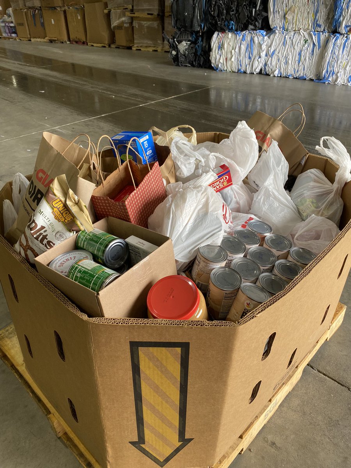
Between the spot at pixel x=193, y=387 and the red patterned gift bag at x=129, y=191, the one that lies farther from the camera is the red patterned gift bag at x=129, y=191.
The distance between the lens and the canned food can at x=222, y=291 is 1.031 m.
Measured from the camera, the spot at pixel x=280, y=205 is 1.418 m away.
